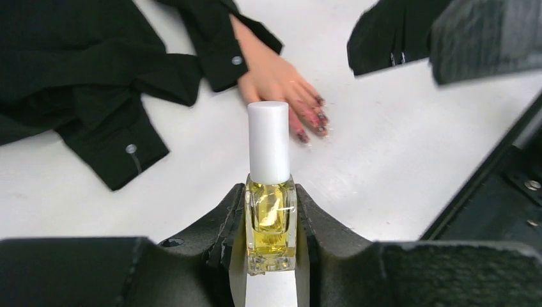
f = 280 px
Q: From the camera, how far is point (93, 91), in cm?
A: 35.7 cm, roughly.
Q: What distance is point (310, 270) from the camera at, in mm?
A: That's 72 mm.
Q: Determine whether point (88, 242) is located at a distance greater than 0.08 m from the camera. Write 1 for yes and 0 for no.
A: 0
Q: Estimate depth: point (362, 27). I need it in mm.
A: 112 mm.
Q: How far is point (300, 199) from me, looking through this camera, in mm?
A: I'd say 117 mm.
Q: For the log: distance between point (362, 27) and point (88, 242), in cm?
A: Around 11.6 cm, point to point.
